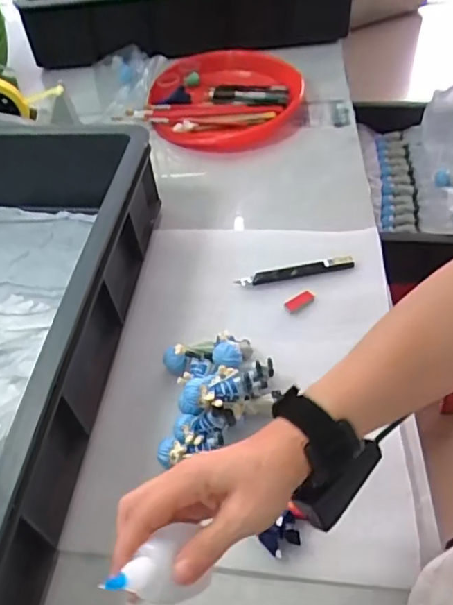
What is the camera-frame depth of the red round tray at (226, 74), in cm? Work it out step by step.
Edges: (147, 100), (303, 100)
Real span parallel to the image plane ≈ 25.8 cm
Span in the image = 303 − 147 = 156 px
Focal length ≈ 550 px
Distance from the camera = focal length × real span / span in the image = 550 × 25.8 / 156 = 91.0 cm
